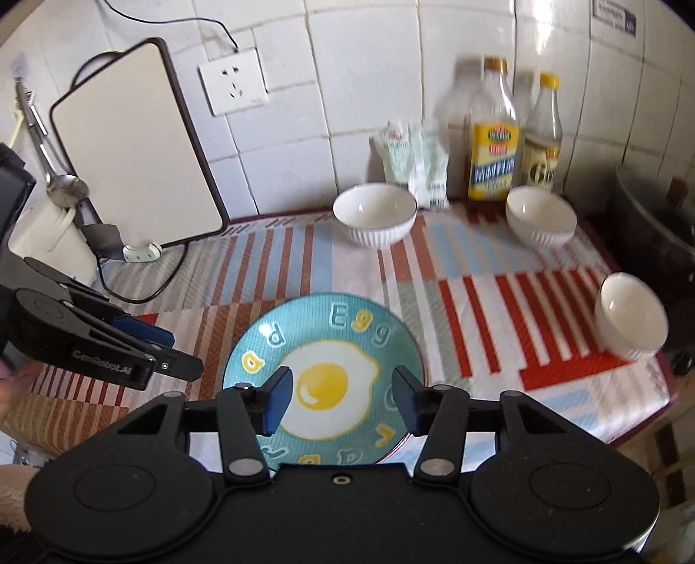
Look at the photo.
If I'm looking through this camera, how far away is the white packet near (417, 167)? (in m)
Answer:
~0.457 m
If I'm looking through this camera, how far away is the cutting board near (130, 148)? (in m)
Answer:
~0.393 m
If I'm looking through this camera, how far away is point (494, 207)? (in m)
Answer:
~0.471 m
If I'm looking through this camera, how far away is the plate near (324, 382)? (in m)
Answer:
~0.316 m
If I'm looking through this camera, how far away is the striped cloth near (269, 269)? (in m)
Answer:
~0.462 m
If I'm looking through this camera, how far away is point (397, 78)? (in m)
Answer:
~0.378 m
